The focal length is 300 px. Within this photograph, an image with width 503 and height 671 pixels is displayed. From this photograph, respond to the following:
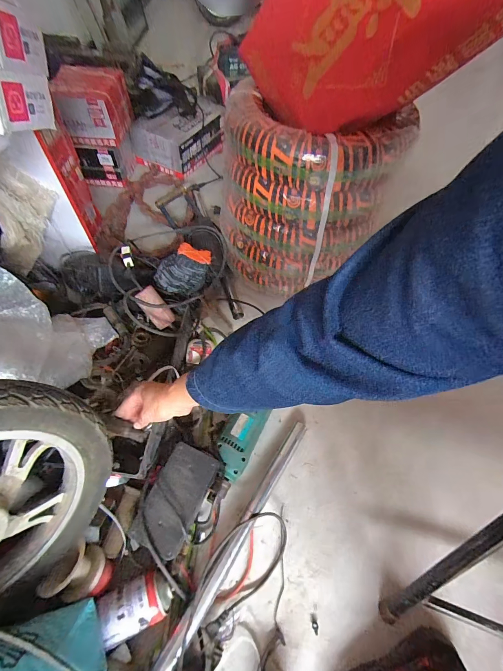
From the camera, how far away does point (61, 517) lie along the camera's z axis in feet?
1.392

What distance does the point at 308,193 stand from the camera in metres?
0.564

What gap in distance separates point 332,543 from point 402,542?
13.3 centimetres

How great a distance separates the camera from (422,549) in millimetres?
555

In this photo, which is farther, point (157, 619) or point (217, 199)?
point (217, 199)

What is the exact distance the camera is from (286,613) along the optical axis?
1.635 feet

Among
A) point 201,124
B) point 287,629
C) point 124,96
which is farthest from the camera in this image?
point 201,124

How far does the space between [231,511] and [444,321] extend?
0.530 m

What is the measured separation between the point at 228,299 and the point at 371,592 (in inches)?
25.81

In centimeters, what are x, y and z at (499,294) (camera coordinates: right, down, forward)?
(11.8, -1.9, 14.3)

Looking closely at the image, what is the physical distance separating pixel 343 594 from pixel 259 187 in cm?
74.6

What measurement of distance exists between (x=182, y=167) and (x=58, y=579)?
1.126 meters

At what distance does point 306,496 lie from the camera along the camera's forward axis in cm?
59.2

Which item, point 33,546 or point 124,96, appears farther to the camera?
point 124,96

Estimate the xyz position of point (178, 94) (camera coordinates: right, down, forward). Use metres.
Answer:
(-0.249, -0.818, 1.025)

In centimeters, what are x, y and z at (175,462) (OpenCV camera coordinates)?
(-13.6, 22.9, 54.3)

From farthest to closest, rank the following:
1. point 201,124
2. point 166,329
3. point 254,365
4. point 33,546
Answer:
point 201,124, point 166,329, point 33,546, point 254,365

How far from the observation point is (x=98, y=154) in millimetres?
928

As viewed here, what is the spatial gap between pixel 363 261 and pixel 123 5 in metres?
2.457

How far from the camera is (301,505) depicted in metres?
0.583

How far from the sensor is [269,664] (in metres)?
0.463

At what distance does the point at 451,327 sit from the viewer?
0.173 metres

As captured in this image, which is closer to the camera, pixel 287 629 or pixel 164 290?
pixel 287 629
